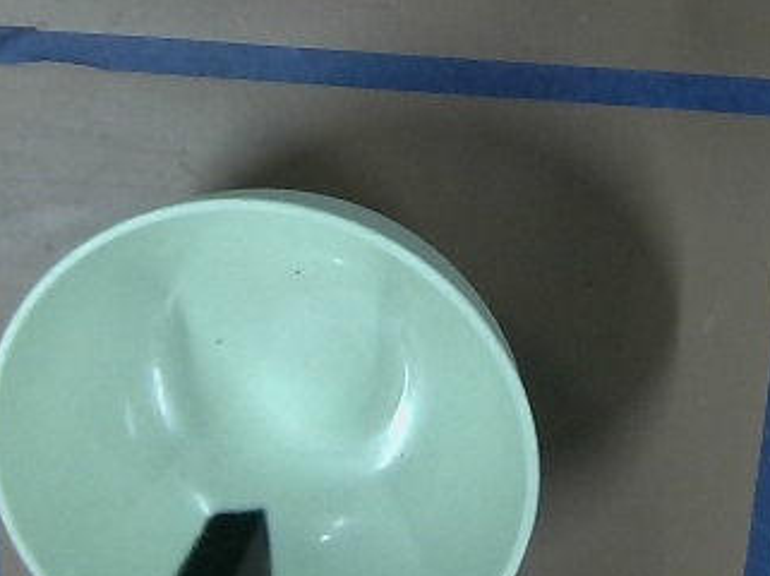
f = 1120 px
- Does the green bowl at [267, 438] lie closer than 80 mm to the tips of the claw?
1. Yes
2. No
- 2
